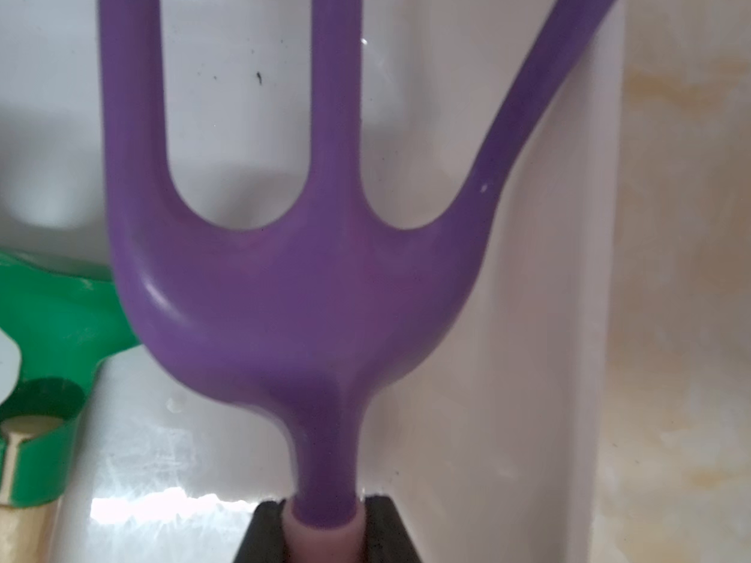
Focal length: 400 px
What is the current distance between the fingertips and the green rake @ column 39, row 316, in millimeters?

It's 84 millimeters.

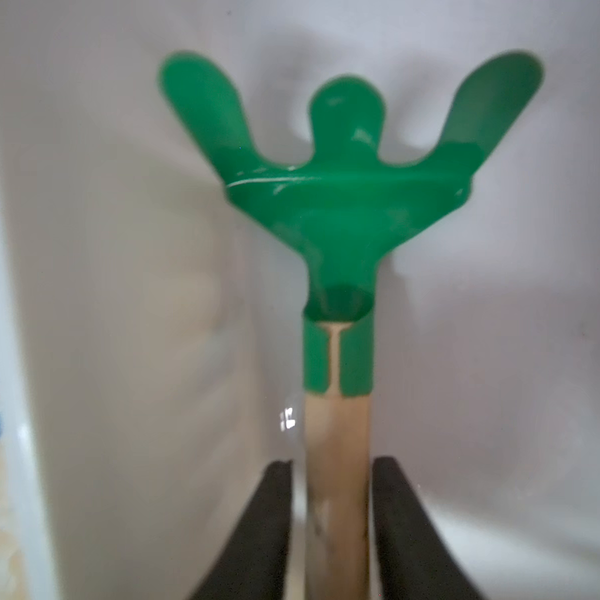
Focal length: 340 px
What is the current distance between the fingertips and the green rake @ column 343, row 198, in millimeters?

It's 74 millimeters.

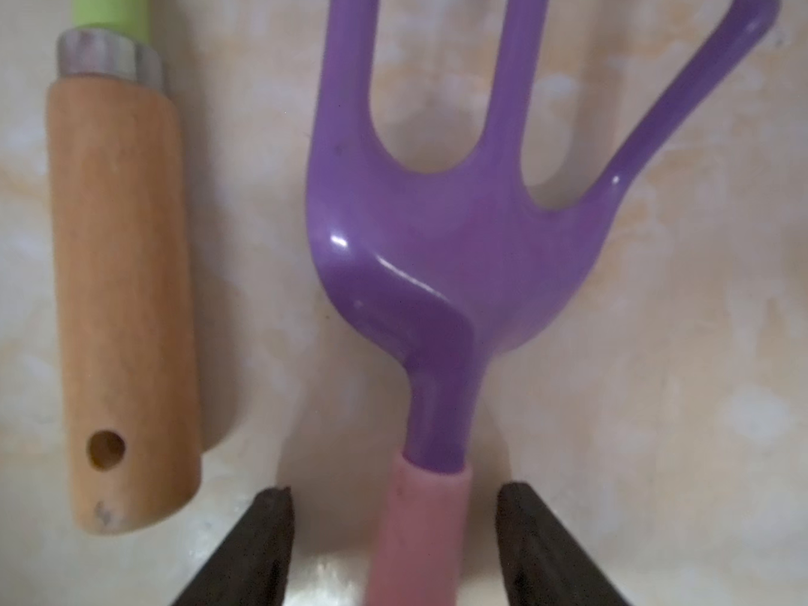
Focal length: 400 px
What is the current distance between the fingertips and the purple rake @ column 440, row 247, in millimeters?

It's 62 millimeters.

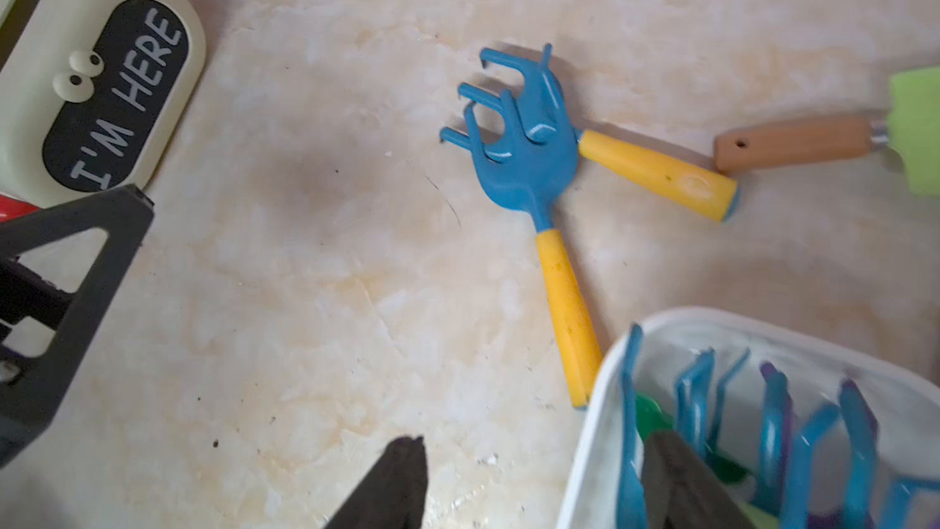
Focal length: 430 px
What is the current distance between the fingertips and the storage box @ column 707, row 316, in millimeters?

It's 134 millimeters.

